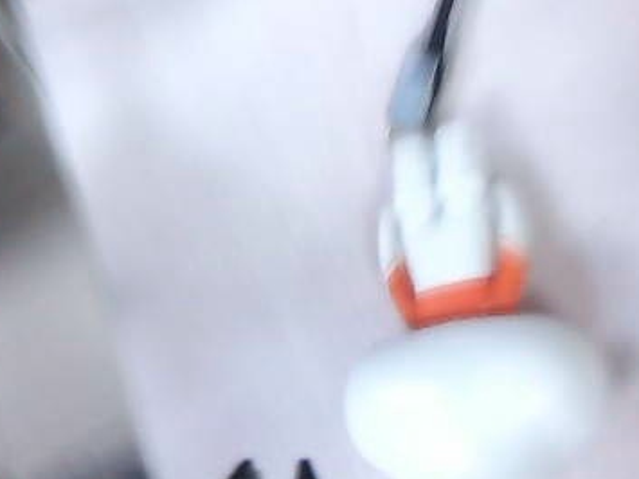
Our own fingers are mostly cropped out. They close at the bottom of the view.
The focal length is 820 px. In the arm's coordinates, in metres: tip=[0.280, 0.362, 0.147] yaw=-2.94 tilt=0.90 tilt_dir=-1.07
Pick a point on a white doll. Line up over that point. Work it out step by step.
White doll: pixel (476, 406)
Spot straight below the gripper: (458, 445)
Gap right in the image: about 0.004 m
Gap up in the image: about 0.008 m
Image right, in the arm's axes = (cos(yaw), sin(yaw)) = (cos(-2.94), sin(-2.94)) = (-0.980, -0.200)
Image up, in the arm's axes = (-sin(yaw), cos(yaw)) = (0.200, -0.980)
Move = gap right * image right + gap up * image up = 0.004 * (-0.980, -0.200) + 0.008 * (0.200, -0.980) = (-0.002, -0.009) m
New position = tip + move = (0.280, 0.362) + (-0.002, -0.009) = (0.278, 0.353) m
Distance to move = sqrt((-0.002)^2 + (-0.009)^2) = 0.009 m
Lined up already (within 0.02 m)? 0.009 < 0.02, so yes
